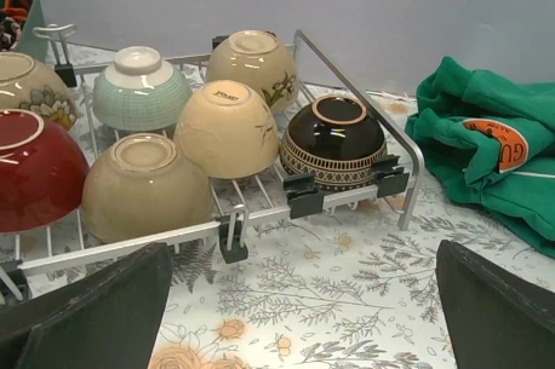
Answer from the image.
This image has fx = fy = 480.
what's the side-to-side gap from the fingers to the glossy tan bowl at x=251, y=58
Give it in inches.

2.5 inches to the left

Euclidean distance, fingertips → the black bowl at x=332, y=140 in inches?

About 12.0 inches

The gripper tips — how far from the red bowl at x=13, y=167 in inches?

About 12.6 inches

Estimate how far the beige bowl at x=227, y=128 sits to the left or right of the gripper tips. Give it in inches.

2.9 inches to the left

